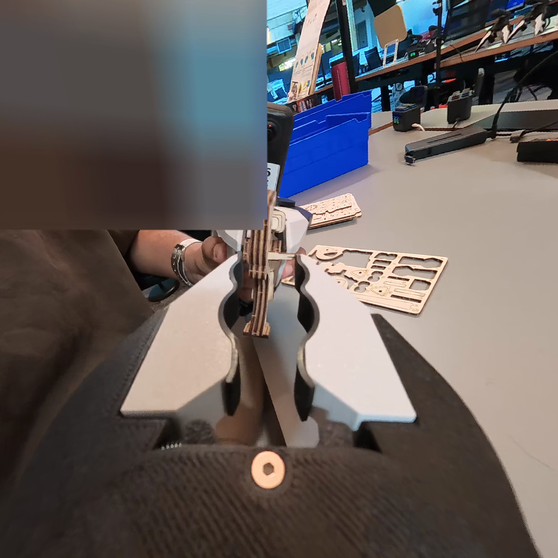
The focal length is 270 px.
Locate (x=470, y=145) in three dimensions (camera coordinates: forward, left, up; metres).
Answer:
(0.533, -0.359, 0.252)

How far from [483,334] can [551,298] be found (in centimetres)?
6.5

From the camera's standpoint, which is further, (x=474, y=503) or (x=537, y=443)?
(x=537, y=443)

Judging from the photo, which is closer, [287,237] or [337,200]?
[287,237]

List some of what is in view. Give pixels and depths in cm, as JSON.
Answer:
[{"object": "watch", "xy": [179, 263], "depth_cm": 34.4}, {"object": "table", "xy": [473, 236], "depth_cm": 31.7}, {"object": "blue bin", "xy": [328, 144], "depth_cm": 58.1}, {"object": "punched-out wooden sheet", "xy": [385, 279], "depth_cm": 30.1}, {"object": "model", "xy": [259, 292], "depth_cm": 15.5}]

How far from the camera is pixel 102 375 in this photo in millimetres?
69

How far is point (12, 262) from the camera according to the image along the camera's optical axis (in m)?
0.190

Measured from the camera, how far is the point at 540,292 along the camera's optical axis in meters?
0.233

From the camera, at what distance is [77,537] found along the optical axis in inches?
1.61

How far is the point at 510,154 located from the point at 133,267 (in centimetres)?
62.3

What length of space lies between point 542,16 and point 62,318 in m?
2.365

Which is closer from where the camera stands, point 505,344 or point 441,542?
point 441,542

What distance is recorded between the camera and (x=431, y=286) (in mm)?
270

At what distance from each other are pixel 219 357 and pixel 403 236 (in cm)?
34.2

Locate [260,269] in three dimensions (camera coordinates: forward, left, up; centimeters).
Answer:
(14.7, 1.0, 0.5)

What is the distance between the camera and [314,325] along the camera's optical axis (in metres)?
0.092

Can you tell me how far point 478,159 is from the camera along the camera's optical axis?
0.479m

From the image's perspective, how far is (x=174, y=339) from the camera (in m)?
0.081
